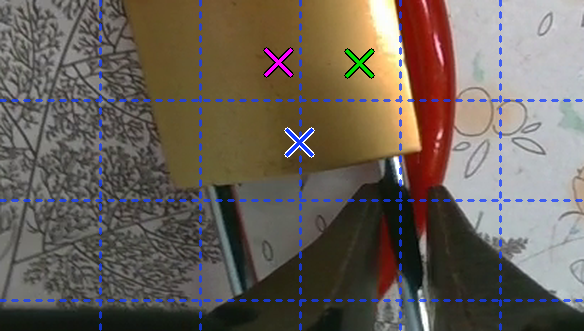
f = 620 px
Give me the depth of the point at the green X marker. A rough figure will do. 124 millimeters
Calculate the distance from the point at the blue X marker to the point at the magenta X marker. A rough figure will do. 17 millimeters
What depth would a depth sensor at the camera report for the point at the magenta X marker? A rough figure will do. 126 millimeters
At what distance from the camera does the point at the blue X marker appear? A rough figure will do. 131 millimeters
